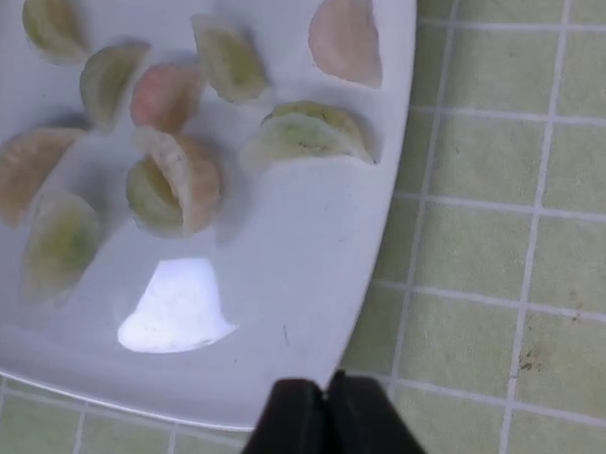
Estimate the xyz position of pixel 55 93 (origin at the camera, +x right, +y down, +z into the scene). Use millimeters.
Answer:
(-125, -67, 461)

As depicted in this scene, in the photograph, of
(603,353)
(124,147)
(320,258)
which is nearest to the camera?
(603,353)

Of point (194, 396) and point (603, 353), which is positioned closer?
point (603, 353)

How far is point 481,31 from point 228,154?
0.12 meters

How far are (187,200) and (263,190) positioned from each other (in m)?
0.03

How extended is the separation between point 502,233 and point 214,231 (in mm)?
128

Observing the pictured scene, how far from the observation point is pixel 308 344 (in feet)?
1.28

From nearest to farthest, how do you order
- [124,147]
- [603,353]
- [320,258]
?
[603,353] → [320,258] → [124,147]

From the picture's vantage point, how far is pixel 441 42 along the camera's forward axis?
15.78 inches

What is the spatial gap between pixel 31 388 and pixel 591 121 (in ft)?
0.93

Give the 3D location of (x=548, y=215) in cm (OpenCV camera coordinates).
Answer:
(9.9, -0.5, 37.2)

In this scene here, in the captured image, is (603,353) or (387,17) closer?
(603,353)

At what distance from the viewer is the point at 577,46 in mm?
381

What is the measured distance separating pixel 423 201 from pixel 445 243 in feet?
0.07

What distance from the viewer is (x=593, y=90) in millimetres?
375

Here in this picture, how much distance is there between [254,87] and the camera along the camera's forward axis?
1.364ft

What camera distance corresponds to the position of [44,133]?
448mm

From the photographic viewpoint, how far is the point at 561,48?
0.38m

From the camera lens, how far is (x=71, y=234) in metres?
0.43

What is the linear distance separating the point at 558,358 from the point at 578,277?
33mm

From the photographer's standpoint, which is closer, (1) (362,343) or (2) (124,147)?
(1) (362,343)

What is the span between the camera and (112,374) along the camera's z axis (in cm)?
42.1

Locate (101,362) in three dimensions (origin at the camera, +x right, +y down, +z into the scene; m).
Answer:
(-0.093, 0.063, 0.425)
